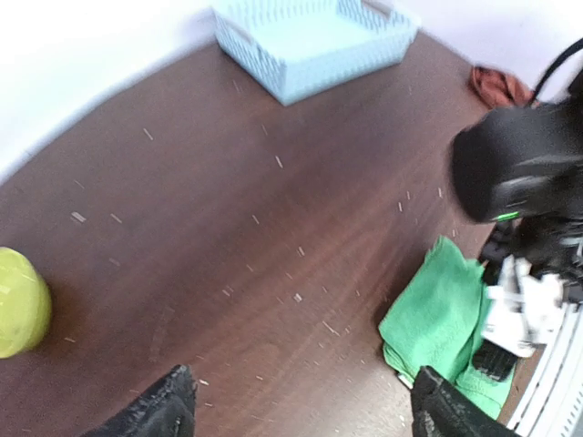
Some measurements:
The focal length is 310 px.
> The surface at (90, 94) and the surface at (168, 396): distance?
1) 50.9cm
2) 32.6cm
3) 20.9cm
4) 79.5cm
1
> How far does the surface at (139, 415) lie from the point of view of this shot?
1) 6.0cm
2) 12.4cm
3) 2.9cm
1
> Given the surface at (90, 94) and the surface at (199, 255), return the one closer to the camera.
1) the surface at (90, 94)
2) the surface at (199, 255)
2
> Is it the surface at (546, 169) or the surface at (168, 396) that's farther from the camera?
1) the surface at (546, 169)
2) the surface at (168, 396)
1
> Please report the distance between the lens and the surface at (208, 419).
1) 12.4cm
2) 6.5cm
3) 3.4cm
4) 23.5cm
4
